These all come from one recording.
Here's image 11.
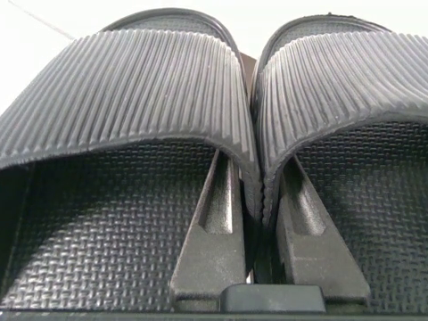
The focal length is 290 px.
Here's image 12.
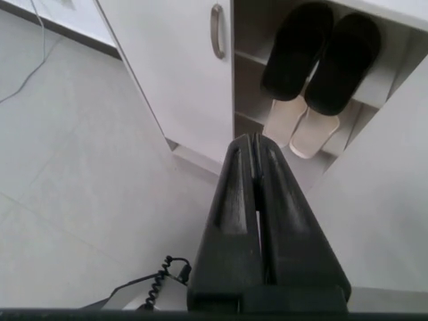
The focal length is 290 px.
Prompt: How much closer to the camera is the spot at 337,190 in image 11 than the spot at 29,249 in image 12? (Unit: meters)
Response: 0.856 m

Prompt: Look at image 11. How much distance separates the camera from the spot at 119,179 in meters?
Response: 0.118 m

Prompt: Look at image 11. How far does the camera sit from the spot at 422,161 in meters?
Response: 0.116 m

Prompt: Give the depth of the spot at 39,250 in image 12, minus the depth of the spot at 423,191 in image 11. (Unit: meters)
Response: 0.849 m

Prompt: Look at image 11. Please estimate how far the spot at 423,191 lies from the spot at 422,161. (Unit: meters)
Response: 0.014 m

